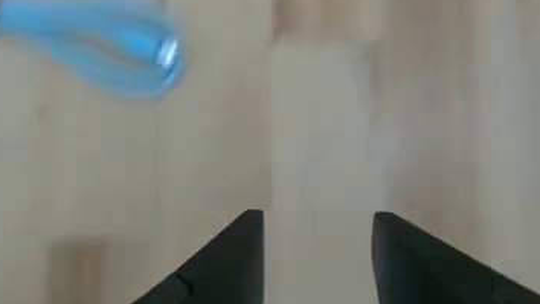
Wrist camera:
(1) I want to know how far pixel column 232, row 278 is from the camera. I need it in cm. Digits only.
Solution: 7.3
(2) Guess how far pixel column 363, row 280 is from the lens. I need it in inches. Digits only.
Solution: 7.4
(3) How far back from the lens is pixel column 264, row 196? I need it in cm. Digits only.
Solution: 19.2
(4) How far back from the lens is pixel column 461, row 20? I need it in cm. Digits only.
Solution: 19.9
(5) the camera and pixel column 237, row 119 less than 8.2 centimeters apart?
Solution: no
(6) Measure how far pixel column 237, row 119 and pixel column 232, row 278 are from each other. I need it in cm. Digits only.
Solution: 12.7
